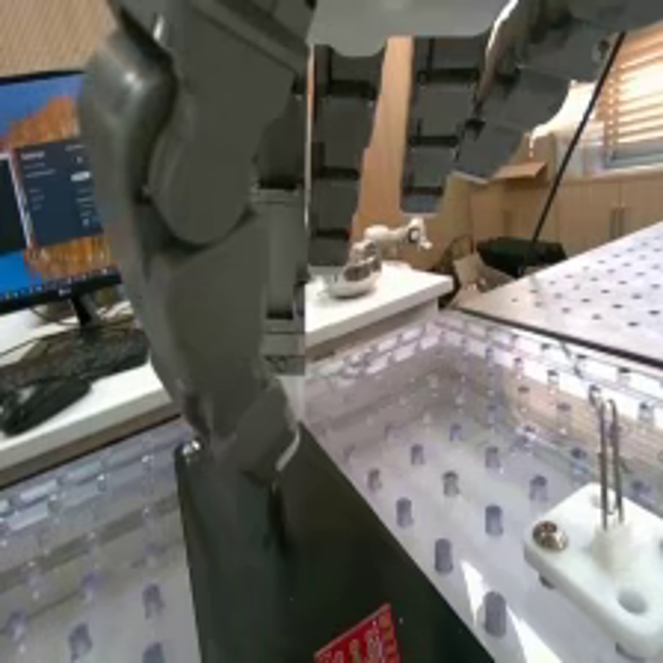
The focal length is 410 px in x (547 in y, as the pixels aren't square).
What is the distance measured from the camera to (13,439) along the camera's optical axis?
0.492 m

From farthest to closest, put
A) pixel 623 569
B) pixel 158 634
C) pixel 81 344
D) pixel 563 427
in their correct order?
1. pixel 81 344
2. pixel 563 427
3. pixel 158 634
4. pixel 623 569

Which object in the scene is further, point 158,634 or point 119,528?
point 119,528

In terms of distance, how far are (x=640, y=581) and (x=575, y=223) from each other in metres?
2.830

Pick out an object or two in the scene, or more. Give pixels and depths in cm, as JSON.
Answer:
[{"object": "white block", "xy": [596, 575], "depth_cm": 11.9}]

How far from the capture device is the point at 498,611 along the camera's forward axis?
0.124 m

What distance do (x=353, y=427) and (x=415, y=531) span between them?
0.079 metres

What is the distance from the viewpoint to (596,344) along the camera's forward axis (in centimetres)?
26.1

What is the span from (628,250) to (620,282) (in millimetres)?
110

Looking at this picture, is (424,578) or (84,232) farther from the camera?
(84,232)

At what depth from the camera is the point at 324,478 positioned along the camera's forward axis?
18.1cm

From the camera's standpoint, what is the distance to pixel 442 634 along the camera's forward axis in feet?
0.361

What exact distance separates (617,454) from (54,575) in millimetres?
224

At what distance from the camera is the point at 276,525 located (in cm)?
15.0

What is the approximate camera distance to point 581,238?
2.484 meters

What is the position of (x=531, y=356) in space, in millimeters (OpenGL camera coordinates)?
(128, -13, -264)

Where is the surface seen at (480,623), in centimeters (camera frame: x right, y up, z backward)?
(4.4, -6.7, -12.2)

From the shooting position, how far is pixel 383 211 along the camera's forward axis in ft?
9.861
